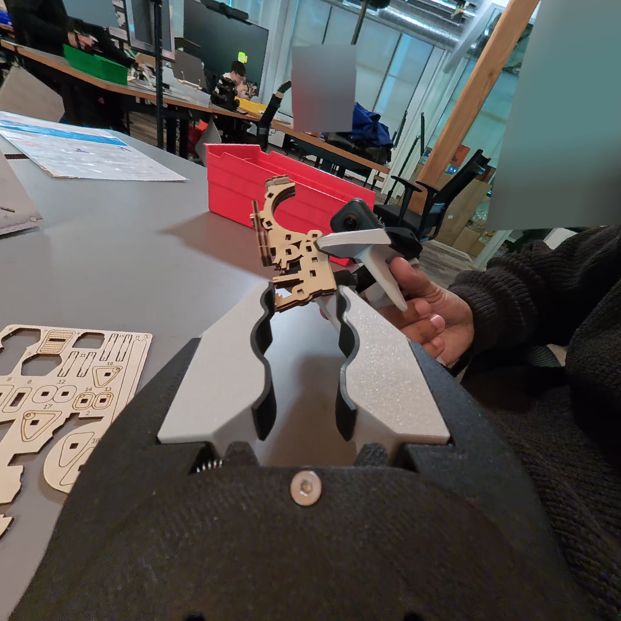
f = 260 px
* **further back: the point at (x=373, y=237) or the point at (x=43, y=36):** The point at (x=43, y=36)
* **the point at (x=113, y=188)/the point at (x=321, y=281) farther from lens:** The point at (x=113, y=188)
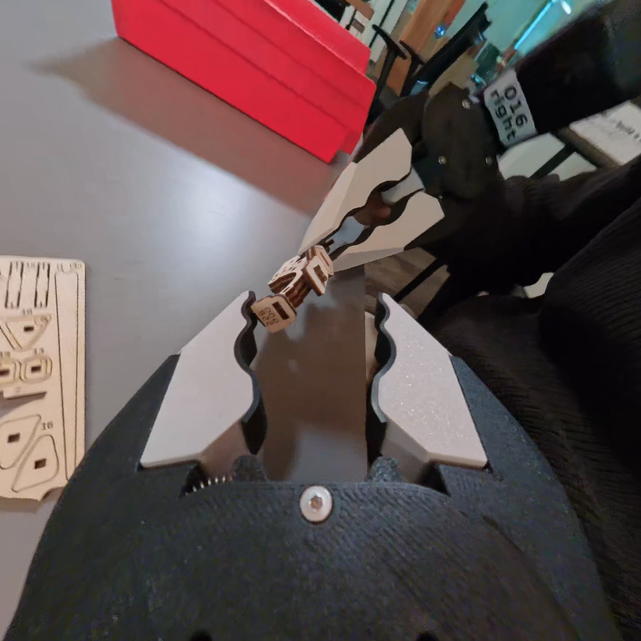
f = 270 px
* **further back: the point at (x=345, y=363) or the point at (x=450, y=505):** The point at (x=345, y=363)
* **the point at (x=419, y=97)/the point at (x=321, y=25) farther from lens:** The point at (x=321, y=25)
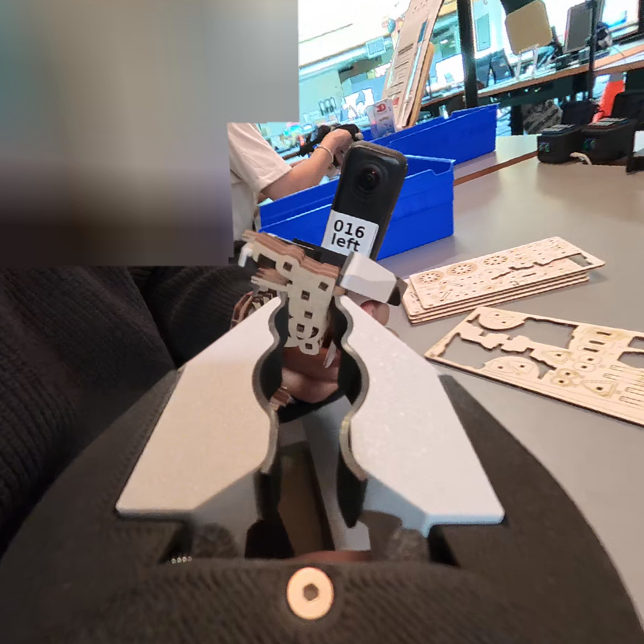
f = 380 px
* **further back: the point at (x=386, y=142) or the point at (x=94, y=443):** The point at (x=386, y=142)
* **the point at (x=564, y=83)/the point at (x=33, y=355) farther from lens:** The point at (x=564, y=83)
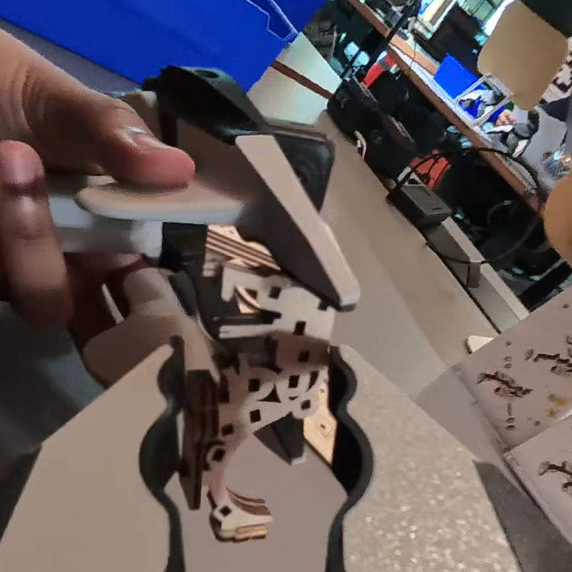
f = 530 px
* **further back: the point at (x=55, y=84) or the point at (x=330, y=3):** The point at (x=330, y=3)
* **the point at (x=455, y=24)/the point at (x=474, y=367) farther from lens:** The point at (x=455, y=24)
